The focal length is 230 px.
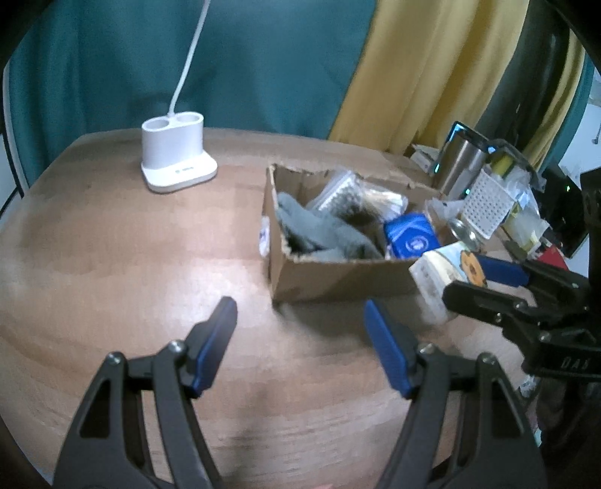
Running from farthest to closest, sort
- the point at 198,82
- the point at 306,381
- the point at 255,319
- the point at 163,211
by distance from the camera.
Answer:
the point at 198,82 > the point at 163,211 > the point at 255,319 > the point at 306,381

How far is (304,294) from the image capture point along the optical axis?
0.181m

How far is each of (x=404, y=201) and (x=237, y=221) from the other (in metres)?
0.183

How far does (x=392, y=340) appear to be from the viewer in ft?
0.257

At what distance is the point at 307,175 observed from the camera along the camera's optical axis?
0.231 m

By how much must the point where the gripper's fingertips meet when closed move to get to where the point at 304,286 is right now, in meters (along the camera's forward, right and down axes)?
(0.039, 0.004, -0.002)

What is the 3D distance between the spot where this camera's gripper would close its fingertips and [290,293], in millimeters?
47

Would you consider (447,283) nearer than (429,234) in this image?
Yes

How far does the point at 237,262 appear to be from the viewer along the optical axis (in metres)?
0.210

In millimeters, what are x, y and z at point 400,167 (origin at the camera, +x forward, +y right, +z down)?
(496, 241, -182)

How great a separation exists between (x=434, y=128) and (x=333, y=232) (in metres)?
0.590

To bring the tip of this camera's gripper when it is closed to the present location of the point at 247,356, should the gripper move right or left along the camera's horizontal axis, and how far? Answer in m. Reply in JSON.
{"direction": "left", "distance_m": 0.039}

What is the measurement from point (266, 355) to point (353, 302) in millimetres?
96

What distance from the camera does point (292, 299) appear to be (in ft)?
0.618

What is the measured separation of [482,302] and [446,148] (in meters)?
0.415

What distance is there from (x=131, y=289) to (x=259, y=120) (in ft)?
1.327

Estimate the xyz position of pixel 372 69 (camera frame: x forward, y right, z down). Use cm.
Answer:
(35.1, 14.7, -35.3)

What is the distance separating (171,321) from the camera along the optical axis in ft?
0.506

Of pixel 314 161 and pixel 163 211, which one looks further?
pixel 314 161

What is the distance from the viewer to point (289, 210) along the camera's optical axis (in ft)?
0.590

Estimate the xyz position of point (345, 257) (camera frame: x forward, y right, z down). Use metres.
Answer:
(0.181, 0.036, 0.012)

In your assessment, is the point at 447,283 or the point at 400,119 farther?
the point at 400,119

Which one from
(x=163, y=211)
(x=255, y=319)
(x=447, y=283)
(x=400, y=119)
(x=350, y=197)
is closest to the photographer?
(x=447, y=283)

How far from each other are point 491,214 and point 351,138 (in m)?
0.361

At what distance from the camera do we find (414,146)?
1.809ft

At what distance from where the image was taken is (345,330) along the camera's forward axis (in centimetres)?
18.7

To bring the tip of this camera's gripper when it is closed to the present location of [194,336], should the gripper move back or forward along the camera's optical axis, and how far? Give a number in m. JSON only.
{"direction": "back", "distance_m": 0.052}
